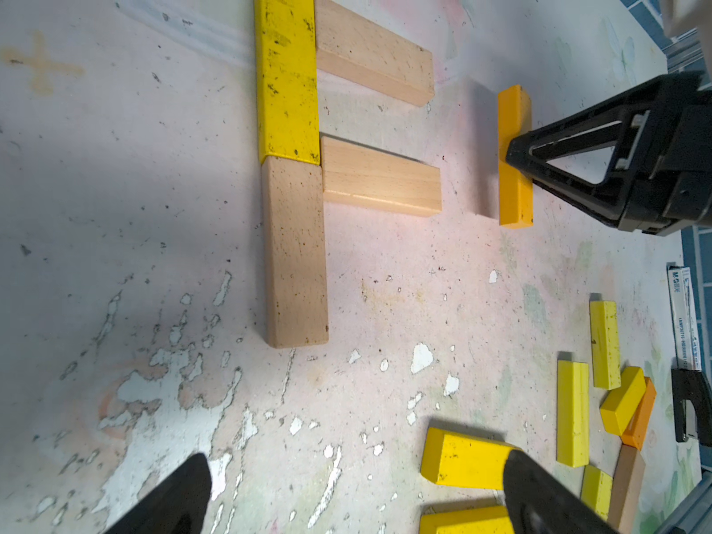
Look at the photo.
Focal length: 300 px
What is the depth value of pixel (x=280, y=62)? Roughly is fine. Somewhere near 0.16 m.
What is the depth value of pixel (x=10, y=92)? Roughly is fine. Somewhere near 0.12 m.
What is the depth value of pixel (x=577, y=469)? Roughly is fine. Somewhere near 0.29 m.
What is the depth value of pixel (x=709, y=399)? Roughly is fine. Somewhere near 0.42 m.
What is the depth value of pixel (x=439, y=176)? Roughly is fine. Somewhere near 0.21 m.
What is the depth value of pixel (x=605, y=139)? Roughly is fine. Somewhere near 0.18 m.
